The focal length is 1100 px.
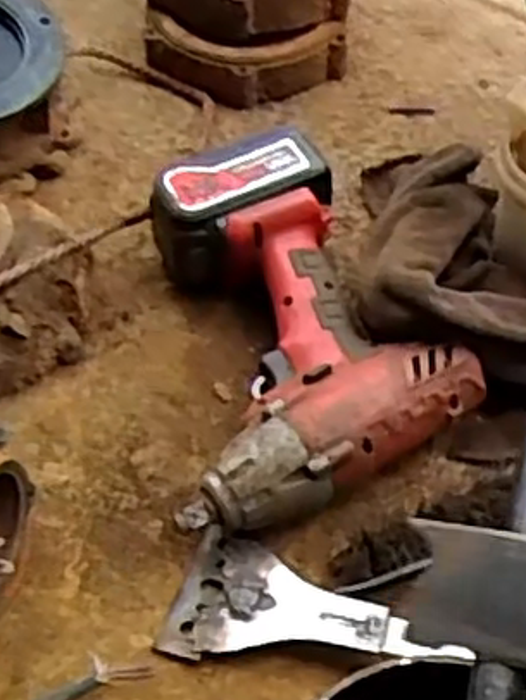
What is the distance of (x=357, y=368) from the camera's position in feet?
1.89

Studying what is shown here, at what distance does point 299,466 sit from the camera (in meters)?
0.55

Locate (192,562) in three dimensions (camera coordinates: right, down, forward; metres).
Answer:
(-0.037, 0.111, 0.571)

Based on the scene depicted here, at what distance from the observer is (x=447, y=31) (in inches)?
31.97

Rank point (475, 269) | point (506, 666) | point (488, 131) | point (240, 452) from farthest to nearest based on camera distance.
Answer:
point (488, 131) > point (475, 269) > point (240, 452) > point (506, 666)

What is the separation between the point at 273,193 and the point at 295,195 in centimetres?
1.3

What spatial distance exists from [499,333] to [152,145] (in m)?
0.30

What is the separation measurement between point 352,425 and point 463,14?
41.2 cm

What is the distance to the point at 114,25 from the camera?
84.3 centimetres

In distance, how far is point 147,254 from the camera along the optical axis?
0.71 metres

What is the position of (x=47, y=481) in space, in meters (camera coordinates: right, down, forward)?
(-0.117, 0.072, 0.604)

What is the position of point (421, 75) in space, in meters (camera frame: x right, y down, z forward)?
(0.115, -0.198, 0.793)

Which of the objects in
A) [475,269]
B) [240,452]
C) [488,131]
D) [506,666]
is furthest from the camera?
[488,131]

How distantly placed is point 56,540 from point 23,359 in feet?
0.36

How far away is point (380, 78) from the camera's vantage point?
31.30 inches

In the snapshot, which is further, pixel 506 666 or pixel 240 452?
pixel 240 452

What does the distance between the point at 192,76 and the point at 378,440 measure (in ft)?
1.13

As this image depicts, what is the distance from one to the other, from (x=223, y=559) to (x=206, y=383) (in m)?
0.12

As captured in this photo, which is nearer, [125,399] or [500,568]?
[500,568]

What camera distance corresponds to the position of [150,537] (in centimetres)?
58.1

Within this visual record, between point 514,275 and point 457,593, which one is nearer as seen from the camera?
point 457,593

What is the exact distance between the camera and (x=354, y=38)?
0.82 metres

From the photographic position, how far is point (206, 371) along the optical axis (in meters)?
0.64
